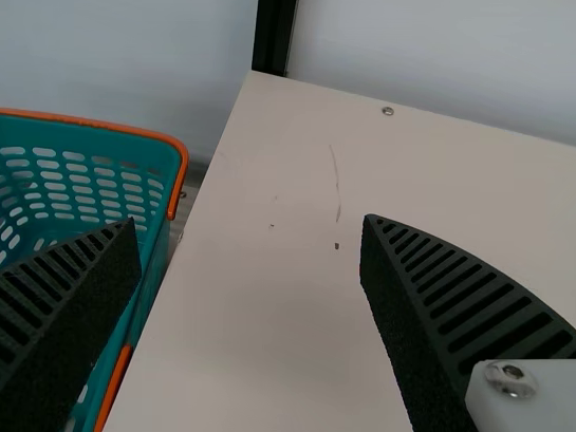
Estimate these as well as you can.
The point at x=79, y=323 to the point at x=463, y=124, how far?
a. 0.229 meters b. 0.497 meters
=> b
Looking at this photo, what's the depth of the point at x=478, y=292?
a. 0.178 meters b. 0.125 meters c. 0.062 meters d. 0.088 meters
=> d
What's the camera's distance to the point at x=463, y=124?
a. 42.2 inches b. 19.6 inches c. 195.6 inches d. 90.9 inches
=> b
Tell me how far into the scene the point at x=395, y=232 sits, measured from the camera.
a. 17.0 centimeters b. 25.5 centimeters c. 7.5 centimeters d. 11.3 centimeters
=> d
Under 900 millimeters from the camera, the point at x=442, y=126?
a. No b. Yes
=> b
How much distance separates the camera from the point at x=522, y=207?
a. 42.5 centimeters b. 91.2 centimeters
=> a
